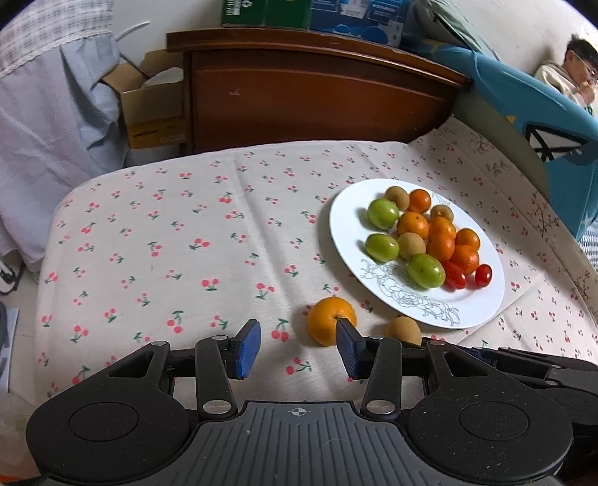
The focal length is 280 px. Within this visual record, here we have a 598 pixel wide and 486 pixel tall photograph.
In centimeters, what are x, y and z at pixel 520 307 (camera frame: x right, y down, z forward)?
(24.6, 5.5, 23.7)

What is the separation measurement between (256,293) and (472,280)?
0.214 metres

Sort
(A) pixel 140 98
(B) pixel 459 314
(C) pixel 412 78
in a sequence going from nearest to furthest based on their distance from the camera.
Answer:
(B) pixel 459 314, (C) pixel 412 78, (A) pixel 140 98

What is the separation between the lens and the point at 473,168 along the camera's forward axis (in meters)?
0.368

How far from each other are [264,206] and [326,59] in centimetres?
24.0

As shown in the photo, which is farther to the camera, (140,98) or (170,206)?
(140,98)

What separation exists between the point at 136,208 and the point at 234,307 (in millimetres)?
160

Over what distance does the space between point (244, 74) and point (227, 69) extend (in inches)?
1.00

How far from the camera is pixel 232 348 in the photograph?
104mm

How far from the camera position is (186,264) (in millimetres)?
220

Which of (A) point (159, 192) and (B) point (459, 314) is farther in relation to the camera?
(A) point (159, 192)

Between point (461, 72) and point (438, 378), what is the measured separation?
541 millimetres

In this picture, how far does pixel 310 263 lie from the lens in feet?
0.788

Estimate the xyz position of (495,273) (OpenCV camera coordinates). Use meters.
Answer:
(0.213, 0.017, 0.250)

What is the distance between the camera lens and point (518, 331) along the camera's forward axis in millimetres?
216

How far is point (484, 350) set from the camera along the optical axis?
15.0 cm

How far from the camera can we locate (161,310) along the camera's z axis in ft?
0.622

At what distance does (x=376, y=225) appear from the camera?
269 mm

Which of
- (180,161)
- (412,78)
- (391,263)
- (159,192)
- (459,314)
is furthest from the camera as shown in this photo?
(412,78)

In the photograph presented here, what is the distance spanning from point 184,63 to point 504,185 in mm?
493

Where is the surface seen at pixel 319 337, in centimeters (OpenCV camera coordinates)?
(1.3, 5.3, 18.1)

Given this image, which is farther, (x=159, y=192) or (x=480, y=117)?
(x=480, y=117)

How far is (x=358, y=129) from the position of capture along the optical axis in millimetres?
423
